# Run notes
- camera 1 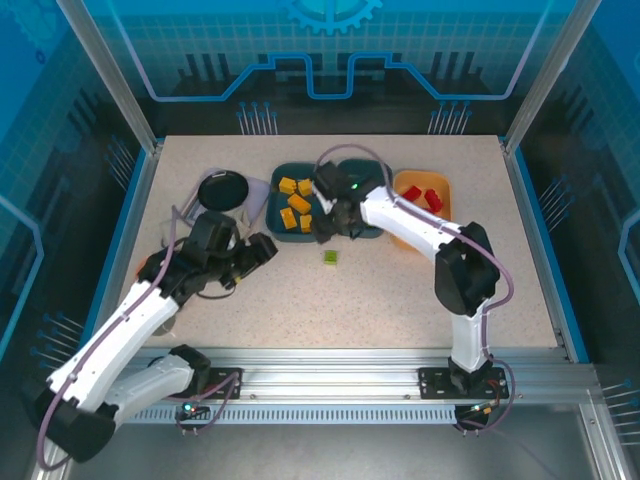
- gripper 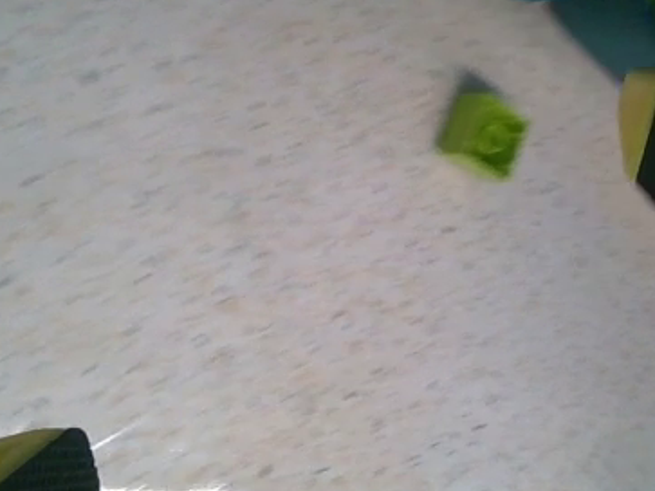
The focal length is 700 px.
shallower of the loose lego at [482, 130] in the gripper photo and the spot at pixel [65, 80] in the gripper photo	The spot at pixel [65, 80] in the gripper photo.
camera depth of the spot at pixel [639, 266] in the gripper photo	42cm.
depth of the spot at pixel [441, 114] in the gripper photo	33cm.
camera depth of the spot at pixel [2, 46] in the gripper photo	23cm.
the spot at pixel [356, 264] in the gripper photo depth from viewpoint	31cm.
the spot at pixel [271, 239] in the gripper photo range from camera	29cm.
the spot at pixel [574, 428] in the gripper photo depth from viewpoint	41cm.
